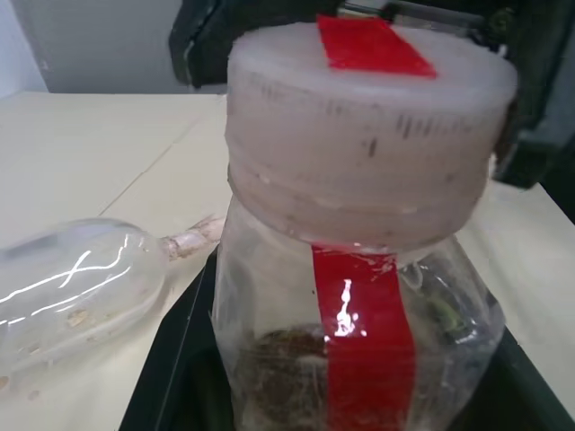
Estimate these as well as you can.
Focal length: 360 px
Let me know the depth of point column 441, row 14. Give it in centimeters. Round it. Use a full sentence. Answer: Seen from the camera, point column 441, row 14 lies at a depth of 8 centimetres.
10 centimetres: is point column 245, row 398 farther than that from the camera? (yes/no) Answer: No.
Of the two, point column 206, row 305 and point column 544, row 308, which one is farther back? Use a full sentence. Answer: Of point column 206, row 305 and point column 544, row 308, the camera is farther from point column 544, row 308.
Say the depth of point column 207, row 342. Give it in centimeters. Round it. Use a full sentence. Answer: From where the picture was taken, point column 207, row 342 is about 6 centimetres away.
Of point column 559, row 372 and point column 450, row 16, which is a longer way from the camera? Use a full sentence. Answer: Comparing point column 559, row 372 with point column 450, row 16, the object at greater depth is point column 559, row 372.
